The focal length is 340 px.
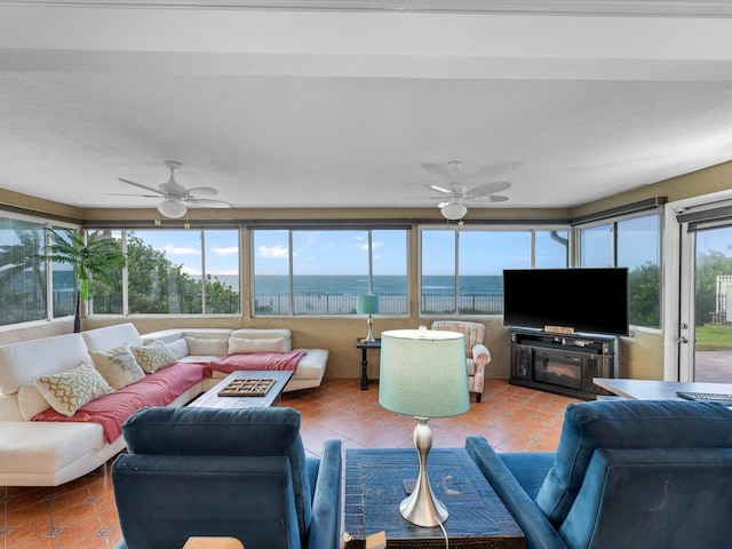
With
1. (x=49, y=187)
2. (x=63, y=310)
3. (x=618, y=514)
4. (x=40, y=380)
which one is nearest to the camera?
(x=618, y=514)

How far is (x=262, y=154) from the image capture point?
9.87 feet

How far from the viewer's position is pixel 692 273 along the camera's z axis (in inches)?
142

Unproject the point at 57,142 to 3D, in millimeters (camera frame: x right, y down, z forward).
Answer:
(-2432, -1042, 2711)

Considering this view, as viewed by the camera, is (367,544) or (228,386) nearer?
(367,544)

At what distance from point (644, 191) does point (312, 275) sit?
4449 mm

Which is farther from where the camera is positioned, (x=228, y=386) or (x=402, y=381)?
(x=228, y=386)

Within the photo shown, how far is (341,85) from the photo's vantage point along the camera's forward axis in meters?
1.91

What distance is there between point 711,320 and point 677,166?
1.60 metres

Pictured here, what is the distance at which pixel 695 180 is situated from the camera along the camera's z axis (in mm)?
3412

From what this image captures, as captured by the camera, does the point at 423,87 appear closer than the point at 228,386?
Yes

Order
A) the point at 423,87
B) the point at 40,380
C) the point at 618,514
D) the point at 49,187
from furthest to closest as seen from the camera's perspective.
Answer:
1. the point at 49,187
2. the point at 40,380
3. the point at 423,87
4. the point at 618,514

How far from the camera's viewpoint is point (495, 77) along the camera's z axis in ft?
4.41

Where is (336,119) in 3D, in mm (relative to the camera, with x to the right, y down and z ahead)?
(-198, -1052, 2332)

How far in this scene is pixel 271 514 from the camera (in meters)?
1.14

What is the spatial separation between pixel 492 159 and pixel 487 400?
282 centimetres

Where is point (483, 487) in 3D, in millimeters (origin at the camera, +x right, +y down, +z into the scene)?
(517, 941, 1516)

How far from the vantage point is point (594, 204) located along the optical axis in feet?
15.6

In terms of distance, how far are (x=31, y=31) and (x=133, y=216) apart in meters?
4.75

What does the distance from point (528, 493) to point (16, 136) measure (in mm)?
4191

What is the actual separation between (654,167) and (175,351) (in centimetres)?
579

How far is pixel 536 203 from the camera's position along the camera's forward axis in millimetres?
4879

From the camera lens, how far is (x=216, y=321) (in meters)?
5.32
